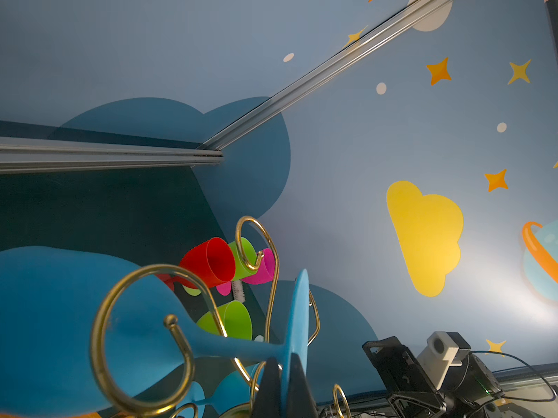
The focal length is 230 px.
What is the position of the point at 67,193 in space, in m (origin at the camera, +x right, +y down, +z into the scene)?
(-0.342, -0.023, 0.387)

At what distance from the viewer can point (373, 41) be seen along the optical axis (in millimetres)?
595

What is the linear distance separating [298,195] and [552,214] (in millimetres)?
675

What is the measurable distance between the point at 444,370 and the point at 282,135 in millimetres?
624

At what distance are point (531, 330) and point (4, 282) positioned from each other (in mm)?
1108

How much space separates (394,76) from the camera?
61.9cm

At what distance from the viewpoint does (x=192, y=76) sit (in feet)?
1.275

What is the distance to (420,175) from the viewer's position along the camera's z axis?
0.657 metres

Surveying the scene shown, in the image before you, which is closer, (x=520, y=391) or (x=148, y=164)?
(x=148, y=164)

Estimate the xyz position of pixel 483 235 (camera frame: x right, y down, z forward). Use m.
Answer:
(0.581, 0.073, 0.655)

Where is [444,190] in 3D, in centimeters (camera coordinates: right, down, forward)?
(46.1, -4.5, 65.2)

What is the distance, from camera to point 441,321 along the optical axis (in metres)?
0.733

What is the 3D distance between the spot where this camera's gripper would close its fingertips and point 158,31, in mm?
334

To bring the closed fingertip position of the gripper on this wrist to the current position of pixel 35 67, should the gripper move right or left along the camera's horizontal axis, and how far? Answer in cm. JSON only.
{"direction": "left", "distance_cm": 24.5}

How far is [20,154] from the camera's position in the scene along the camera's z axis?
29.4 cm

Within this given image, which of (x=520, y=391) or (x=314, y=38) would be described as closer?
(x=314, y=38)

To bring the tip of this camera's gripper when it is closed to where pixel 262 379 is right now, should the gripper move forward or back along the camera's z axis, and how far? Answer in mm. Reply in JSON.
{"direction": "back", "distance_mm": 17}

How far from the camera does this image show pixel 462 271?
0.686 m

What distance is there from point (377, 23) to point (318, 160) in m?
0.316

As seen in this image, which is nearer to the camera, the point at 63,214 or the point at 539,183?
the point at 63,214

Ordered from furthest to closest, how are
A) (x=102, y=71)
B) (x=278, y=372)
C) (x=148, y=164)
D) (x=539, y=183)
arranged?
(x=539, y=183) > (x=148, y=164) > (x=102, y=71) > (x=278, y=372)

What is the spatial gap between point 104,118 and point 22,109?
4.11 inches

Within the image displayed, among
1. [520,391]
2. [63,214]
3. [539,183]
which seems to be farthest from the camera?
[520,391]

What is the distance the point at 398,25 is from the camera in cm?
57.4

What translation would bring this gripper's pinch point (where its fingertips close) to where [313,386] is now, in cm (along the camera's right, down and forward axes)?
(14.0, 61.5, 80.8)

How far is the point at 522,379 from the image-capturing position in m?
0.697

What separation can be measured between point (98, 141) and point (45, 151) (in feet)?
0.462
